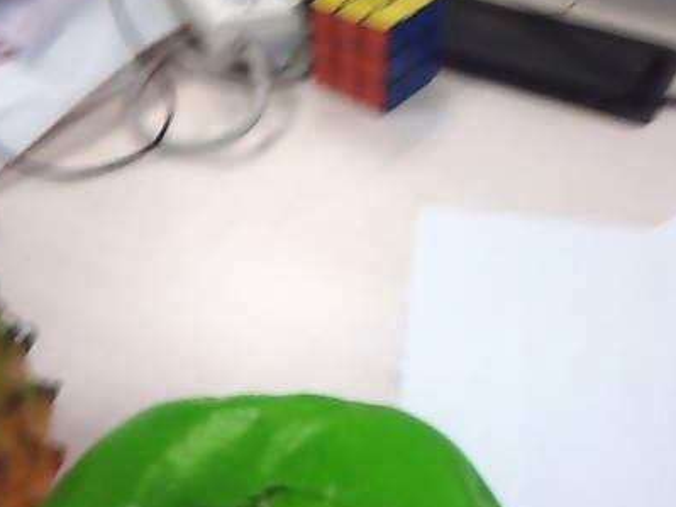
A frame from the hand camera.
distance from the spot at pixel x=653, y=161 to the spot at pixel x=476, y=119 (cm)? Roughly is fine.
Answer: 10 cm.
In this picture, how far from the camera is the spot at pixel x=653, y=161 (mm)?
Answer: 438 mm.
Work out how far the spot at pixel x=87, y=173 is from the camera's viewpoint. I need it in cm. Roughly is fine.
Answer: 42 cm.
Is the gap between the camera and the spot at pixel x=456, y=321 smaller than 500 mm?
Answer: Yep.
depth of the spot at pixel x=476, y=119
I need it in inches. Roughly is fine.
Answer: 18 in.
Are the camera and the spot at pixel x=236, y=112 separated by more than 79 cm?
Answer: Nope.
